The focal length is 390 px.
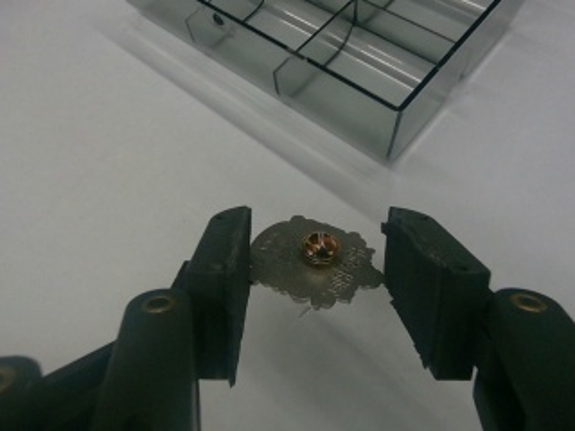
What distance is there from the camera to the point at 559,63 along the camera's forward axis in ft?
0.63

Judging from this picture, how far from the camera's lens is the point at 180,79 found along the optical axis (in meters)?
0.21

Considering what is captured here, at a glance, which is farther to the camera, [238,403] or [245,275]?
[238,403]

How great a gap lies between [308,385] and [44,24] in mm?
261

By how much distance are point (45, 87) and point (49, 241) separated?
98 mm

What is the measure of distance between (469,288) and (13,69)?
0.27 meters

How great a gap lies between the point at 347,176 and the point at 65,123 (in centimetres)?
15.1

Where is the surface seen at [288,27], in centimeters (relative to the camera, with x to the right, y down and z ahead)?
(0.1, -10.4, 21.6)

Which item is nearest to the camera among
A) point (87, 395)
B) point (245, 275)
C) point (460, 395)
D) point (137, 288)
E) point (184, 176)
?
point (87, 395)

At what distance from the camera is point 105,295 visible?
0.535ft

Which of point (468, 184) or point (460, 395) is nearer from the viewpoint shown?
point (460, 395)

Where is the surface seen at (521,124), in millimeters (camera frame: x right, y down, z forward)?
(108, -42, 180)

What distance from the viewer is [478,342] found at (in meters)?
0.07

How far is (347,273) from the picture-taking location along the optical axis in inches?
3.94

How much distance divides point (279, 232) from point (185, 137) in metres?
0.10

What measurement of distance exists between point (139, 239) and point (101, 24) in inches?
5.91

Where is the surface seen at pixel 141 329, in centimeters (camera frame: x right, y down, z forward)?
(-2.3, 1.8, 6.2)

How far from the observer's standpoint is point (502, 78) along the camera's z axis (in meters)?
0.19

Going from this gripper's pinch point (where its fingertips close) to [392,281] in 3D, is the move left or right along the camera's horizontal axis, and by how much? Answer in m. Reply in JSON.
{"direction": "right", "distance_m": 0.019}

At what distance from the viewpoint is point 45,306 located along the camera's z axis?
0.16 meters

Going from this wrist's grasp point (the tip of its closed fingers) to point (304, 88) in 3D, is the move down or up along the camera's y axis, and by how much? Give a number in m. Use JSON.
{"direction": "up", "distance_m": 0.060}

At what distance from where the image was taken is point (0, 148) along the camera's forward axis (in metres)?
0.20

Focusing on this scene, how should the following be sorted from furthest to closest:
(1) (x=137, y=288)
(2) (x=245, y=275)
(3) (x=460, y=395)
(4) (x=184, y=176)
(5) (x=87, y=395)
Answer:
(4) (x=184, y=176) → (1) (x=137, y=288) → (3) (x=460, y=395) → (2) (x=245, y=275) → (5) (x=87, y=395)

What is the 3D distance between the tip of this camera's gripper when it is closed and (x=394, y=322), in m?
0.06

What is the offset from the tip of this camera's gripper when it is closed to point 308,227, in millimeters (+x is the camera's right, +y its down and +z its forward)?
(-2, -3, 2)

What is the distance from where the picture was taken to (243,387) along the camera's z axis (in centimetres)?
14.4

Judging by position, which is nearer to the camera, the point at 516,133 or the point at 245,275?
the point at 245,275
